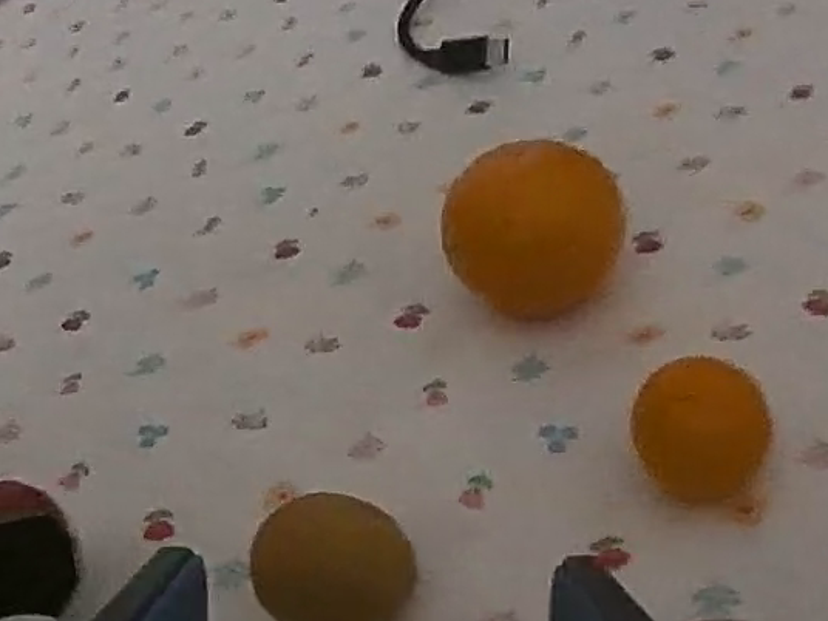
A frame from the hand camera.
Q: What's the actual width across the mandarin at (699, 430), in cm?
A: approximately 2.5 cm
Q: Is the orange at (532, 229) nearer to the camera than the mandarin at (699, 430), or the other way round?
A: the mandarin
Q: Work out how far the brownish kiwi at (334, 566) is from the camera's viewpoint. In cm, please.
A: approximately 18.4 cm
